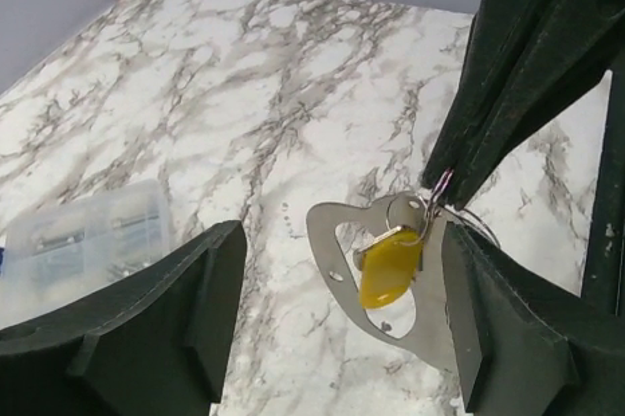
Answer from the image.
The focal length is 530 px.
sideways move needed to align with the yellow key at pixel <389, 269> in millimeters?
Right by 15 millimeters.
how far is the yellow key at pixel <389, 269> in front of gripper along the direction its pointing
Give it in millimeters.
Approx. 12 millimeters.
